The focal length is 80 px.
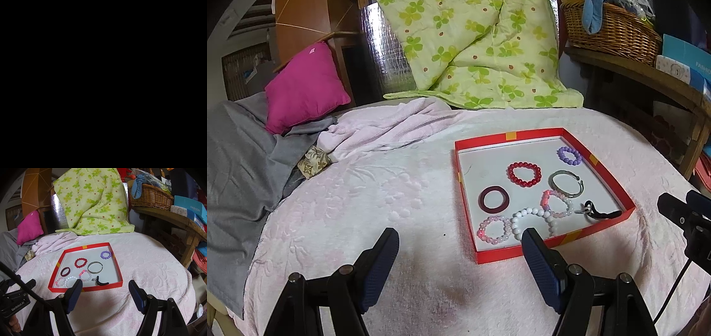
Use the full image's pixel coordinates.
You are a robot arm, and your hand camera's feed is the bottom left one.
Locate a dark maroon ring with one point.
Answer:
(65, 271)

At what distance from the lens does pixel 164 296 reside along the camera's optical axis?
191mm

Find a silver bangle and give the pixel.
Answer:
(95, 267)

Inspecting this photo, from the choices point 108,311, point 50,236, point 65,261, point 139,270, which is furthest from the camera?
point 50,236

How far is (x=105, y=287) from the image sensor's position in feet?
0.779

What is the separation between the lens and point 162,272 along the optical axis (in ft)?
0.899

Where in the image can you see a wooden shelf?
(168, 216)

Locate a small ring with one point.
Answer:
(94,279)

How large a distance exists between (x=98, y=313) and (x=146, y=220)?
1.134 metres

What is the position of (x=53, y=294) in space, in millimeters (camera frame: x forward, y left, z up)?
(231, 191, -133)

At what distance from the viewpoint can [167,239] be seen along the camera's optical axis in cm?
61.7

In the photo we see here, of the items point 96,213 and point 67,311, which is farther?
point 96,213

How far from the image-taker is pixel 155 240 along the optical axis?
527 mm

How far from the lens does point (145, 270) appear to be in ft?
0.974

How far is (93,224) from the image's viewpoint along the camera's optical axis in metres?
0.767

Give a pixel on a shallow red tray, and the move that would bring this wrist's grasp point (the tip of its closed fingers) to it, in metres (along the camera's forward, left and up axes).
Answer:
(85, 289), offset (0.099, 0.061, -0.056)

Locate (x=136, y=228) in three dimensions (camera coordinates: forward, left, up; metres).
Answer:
(0.999, -0.435, 0.427)

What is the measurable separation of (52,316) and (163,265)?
490mm

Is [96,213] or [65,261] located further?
[96,213]

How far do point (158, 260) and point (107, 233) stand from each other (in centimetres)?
46.8

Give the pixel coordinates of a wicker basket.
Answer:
[151, 196]

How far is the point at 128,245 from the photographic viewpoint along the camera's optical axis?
473 millimetres

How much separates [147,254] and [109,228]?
1.598 ft
